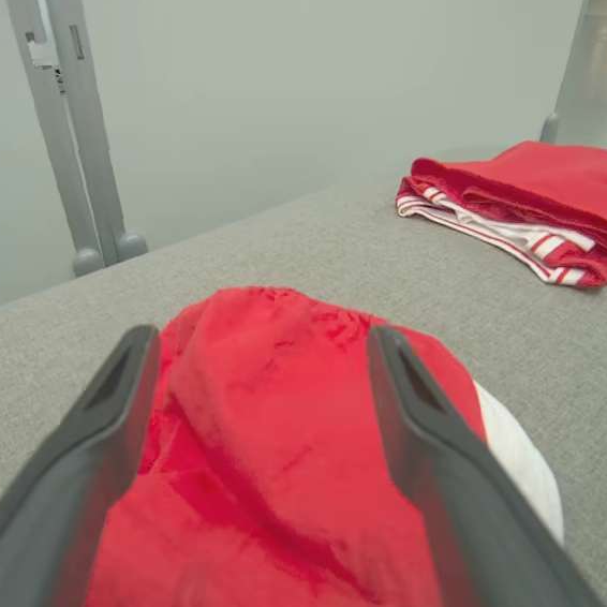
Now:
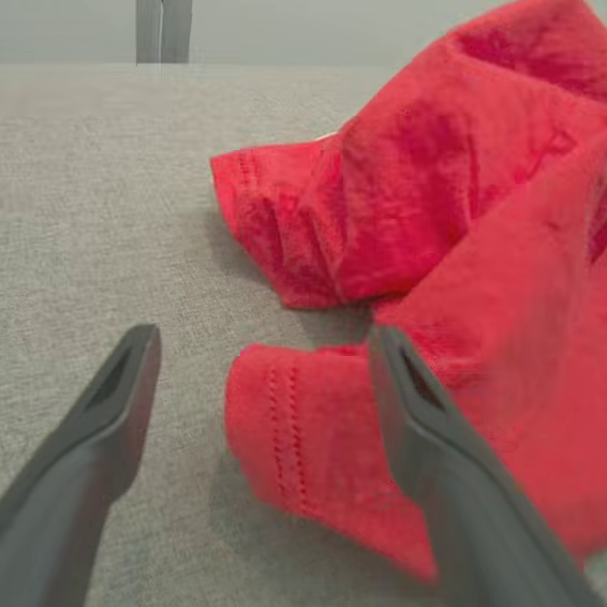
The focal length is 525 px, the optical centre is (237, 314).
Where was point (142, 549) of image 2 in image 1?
out of view
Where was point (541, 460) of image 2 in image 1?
out of view
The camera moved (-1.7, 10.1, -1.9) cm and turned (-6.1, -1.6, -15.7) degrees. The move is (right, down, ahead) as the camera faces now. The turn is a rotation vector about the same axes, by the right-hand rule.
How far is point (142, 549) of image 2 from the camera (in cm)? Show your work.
Same point in image 1: out of view, so can't triangulate
Depth ≈ 14.1 cm
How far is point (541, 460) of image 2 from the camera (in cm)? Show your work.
Same point in image 1: out of view, so can't triangulate
Depth ≈ 15.6 cm
